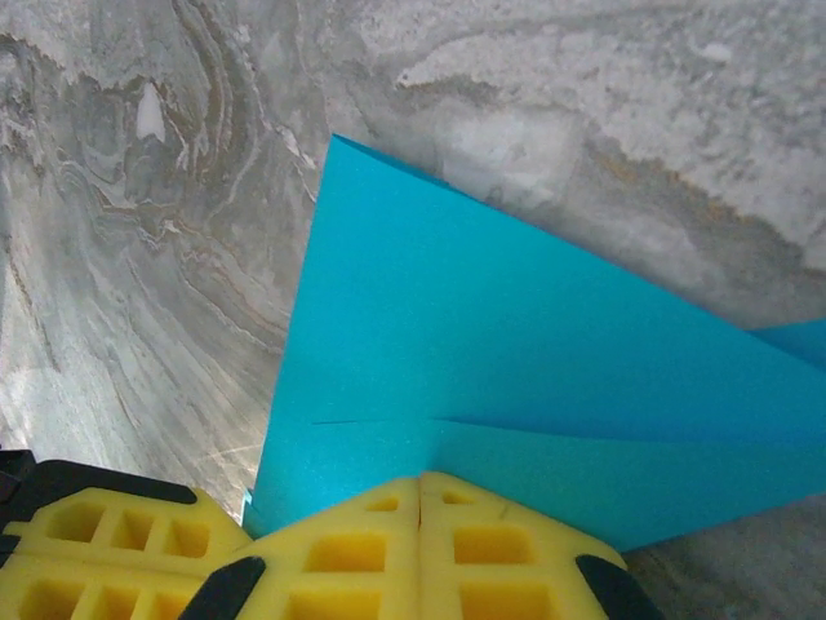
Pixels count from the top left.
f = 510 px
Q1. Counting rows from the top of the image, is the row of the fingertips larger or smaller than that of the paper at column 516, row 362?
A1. The row number is larger for the fingertips.

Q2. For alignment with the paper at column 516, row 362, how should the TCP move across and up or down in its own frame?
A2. To face the paper at column 516, row 362 head-on, the hand should translate 0.6 inches right and 1.2 inches up.

